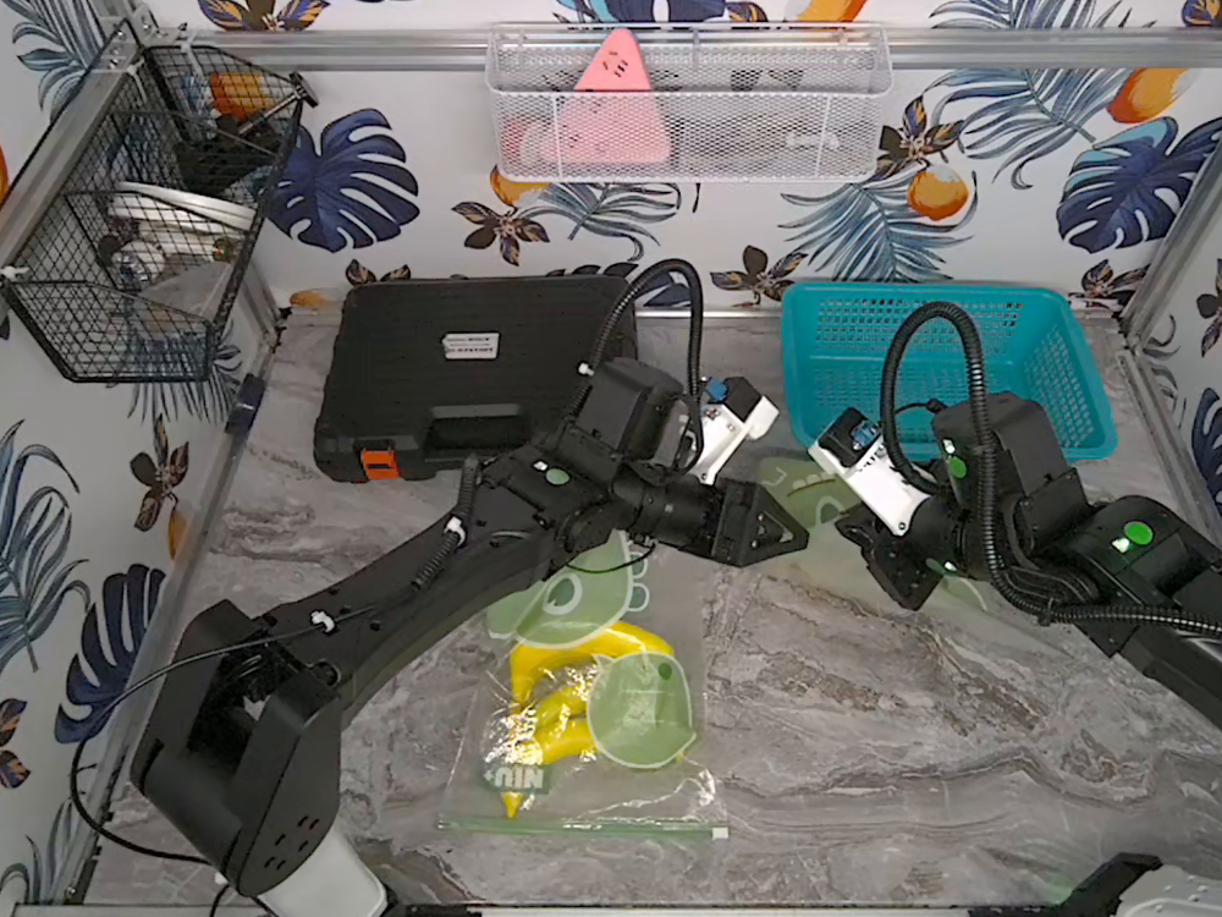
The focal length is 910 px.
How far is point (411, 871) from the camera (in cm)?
81.0
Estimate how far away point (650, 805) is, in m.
0.836
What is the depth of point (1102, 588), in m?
0.501
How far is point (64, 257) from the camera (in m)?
0.788
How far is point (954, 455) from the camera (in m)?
0.574
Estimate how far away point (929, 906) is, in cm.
79.6
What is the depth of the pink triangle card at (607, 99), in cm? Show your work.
Edge pixels: (607, 33), (607, 165)
Real span: about 13.1 cm
Span in the image = 165 - 33 = 132 px
Distance = focal length * real span / span in the image = 910 * 13.1 / 132 = 90.3 cm
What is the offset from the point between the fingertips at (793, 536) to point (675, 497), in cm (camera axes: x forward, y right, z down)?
-7.3, -10.2, -3.9
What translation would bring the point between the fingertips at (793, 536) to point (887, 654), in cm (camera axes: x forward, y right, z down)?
16.6, 12.2, 14.3
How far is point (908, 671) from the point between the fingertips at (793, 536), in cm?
26.8
